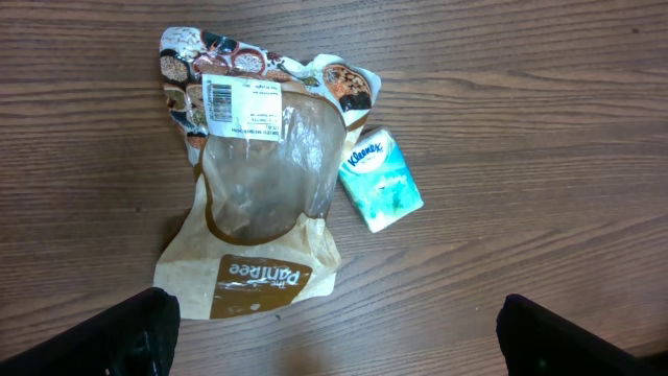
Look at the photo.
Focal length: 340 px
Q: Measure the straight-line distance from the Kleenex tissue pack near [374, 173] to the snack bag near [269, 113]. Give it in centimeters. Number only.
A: 9.8
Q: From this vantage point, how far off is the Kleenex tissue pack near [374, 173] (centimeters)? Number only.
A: 27.3
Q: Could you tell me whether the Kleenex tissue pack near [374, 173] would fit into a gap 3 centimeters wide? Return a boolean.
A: False
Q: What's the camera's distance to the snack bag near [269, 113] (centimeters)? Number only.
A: 22.0
